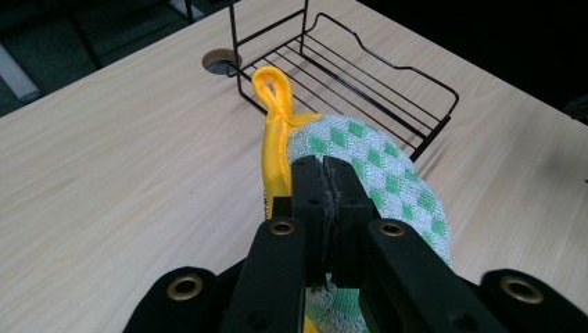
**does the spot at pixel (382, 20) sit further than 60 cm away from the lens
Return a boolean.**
false

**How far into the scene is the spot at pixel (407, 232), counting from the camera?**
about 6.9 cm

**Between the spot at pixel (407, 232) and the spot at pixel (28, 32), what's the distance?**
about 173.5 cm

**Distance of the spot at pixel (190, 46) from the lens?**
about 38.6 cm

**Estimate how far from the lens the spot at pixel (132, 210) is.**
about 26.6 cm

